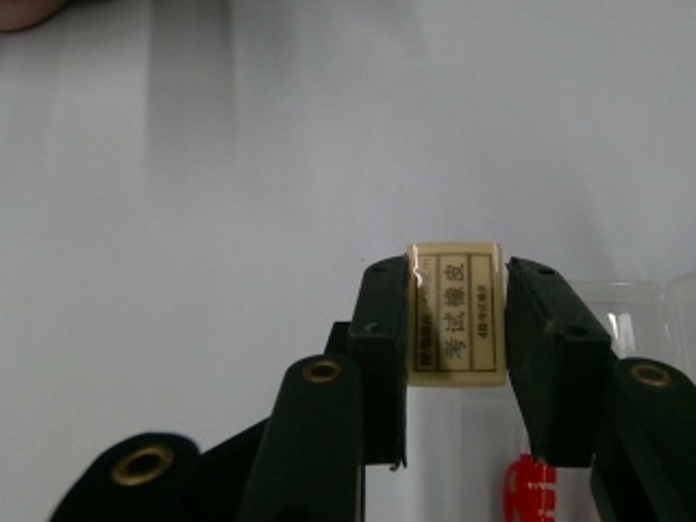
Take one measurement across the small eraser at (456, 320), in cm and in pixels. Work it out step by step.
True span ≈ 2.7 cm
Opposite edges: (456, 244), (456, 386)
Span in the image = 386 − 244 = 142 px
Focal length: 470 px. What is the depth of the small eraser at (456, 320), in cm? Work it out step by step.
Distance = focal length × true span ÷ span in the image = 470 × 2.7 ÷ 142 = 8.9 cm
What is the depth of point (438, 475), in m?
0.16
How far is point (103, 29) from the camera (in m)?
0.23
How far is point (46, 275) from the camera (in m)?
0.19
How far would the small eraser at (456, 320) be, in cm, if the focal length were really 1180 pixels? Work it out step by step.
Distance = focal length × true span ÷ span in the image = 1180 × 2.7 ÷ 142 = 22.4 cm
